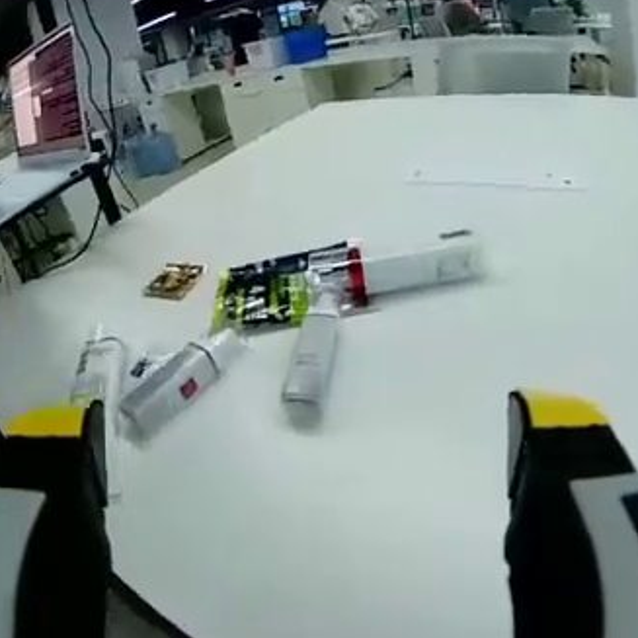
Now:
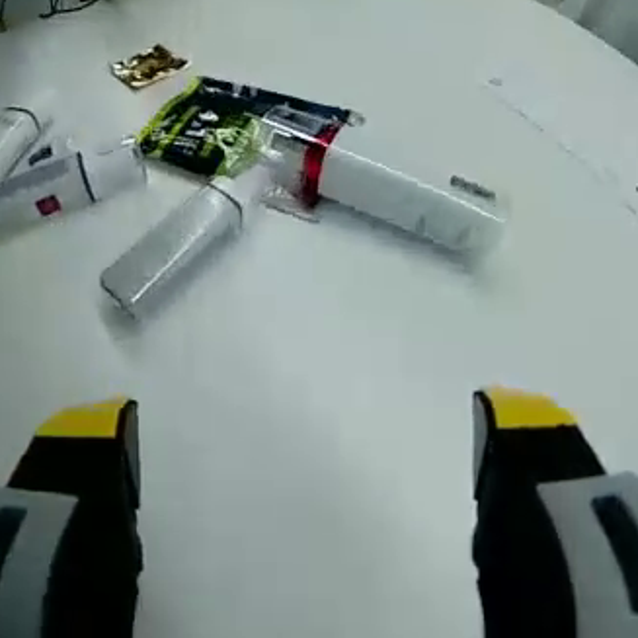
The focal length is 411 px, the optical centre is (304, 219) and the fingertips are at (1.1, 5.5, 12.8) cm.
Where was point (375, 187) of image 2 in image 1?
[400, 267]
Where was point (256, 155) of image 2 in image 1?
[312, 293]
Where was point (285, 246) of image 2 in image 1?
[371, 331]
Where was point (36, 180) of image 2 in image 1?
[167, 375]
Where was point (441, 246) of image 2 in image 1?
[459, 279]
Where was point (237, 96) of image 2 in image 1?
[262, 270]
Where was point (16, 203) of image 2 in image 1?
[161, 397]
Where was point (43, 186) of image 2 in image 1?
[178, 375]
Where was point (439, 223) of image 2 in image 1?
[450, 265]
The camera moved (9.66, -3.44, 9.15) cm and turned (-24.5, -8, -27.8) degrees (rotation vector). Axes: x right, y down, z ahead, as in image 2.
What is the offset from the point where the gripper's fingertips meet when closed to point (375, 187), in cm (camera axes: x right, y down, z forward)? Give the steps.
In image 1: (400, 267)
Lens distortion: small
With the camera's turn undone = (400, 267) rotated by (24.5, 8, 27.8) degrees = (471, 150)
Disparity in x = 471 − 375 = 96 px
Pixels from centre = 471 − 304 = 167 px
Depth = (focal length × move right − pixels from centre × move ahead) / disparity = (411 × 9.66 − 167 × 9.15) / 96 = (3970.26 − 1528.05) / 96 = 2442.21 / 96 = 25.4 cm
Right of the camera = (x − centre x) × depth / focal length = (375 − 304) × 25.4 / 411 = 4.4 cm
Down from the camera = (y − centre y) × depth / focal length = (187 − 219) × 25.4 / 411 = -2.0 cm
Offset = (right, down, depth) − fingertips = (4.4, -2.0, 25.4) − (1.1, 5.5, 12.8) = (3.3, -7.5, 12.6) cm
Between the fingers? no
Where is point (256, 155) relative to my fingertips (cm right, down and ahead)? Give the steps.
In image 1: (312, 293)
Lens distortion: small
With the camera's turn undone = (312, 293) rotated by (24.5, 8, 27.8) degrees = (376, 130)
Disparity in x = 376 − 256 = 120 px
Pixels from centre = 376 − 304 = 72 px
Depth = (focal length × move right − pixels from centre × move ahead) / disparity = (411 × 9.66 − 72 × 9.15) / 120 = (3970.26 − 658.8) / 120 = 3311.46 / 120 = 27.6 cm
Right of the camera = (x − centre x) × depth / focal length = (256 − 304) × 27.6 / 411 = -3.2 cm
Down from the camera = (y − centre y) × depth / focal length = (155 − 219) × 27.6 / 411 = -4.3 cm
Offset = (right, down, depth) − fingertips = (-3.2, -4.3, 27.6) − (1.1, 5.5, 12.8) = (-4.3, -9.8, 14.8) cm
Between the fingers? no
